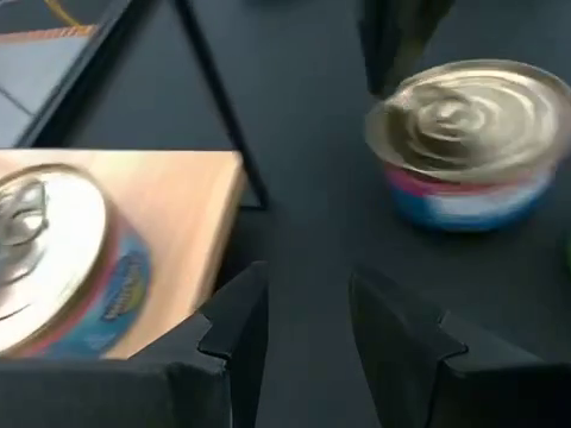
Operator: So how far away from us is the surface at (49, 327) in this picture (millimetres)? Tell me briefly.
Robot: The estimated depth of the surface at (49, 327) from the camera is 131 millimetres.
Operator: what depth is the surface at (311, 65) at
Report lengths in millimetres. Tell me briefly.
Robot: The surface at (311, 65) is at a depth of 306 millimetres.
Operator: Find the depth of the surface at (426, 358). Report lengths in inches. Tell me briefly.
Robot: Relative to the camera, the surface at (426, 358) sits at a depth of 2.5 inches.
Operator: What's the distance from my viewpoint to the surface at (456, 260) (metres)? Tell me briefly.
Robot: The camera is separated from the surface at (456, 260) by 0.199 metres.
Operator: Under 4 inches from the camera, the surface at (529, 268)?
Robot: no
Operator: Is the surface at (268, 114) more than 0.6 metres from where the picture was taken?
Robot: no
